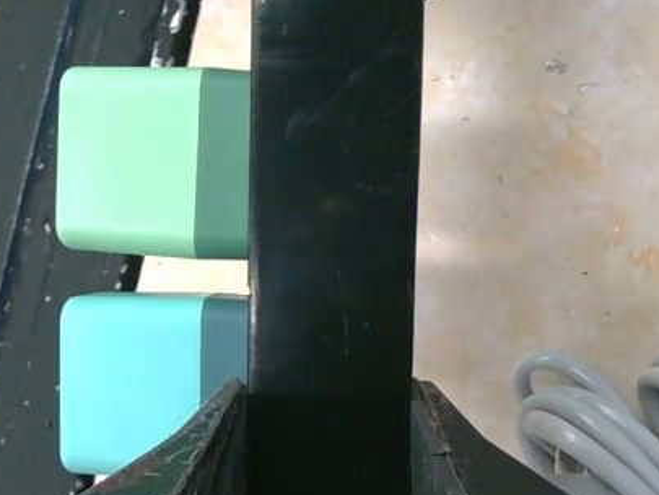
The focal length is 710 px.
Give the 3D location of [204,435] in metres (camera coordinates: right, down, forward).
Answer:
(-0.019, 0.029, 0.108)

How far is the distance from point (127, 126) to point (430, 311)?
14.9cm

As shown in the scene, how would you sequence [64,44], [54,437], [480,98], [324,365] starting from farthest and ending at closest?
[64,44] → [54,437] → [480,98] → [324,365]

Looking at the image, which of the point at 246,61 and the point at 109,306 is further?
the point at 246,61

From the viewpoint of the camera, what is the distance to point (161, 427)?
149 millimetres

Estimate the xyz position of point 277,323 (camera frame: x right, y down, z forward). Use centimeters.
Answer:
(-0.9, 1.4, 12.8)

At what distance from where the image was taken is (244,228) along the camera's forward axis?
0.489 ft

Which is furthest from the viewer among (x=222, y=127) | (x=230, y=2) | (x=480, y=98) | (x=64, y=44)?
(x=64, y=44)

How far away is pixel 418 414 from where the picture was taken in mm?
120

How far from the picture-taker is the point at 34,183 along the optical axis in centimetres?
34.3

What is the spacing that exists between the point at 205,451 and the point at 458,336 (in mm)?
173

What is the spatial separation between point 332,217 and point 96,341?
0.062 m

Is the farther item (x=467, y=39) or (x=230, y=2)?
(x=230, y=2)

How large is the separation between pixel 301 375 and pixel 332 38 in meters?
0.060

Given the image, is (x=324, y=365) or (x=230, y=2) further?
(x=230, y=2)

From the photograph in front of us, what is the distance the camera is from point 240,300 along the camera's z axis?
152mm

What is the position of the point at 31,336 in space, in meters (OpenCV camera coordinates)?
(-0.136, 0.041, 0.324)

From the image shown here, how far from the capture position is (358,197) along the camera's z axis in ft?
0.414

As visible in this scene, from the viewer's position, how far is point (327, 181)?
0.416 feet

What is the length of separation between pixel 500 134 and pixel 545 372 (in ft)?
0.307

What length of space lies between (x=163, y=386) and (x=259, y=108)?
0.205ft

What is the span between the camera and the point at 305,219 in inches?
5.01

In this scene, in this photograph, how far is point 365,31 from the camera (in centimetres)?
12.7
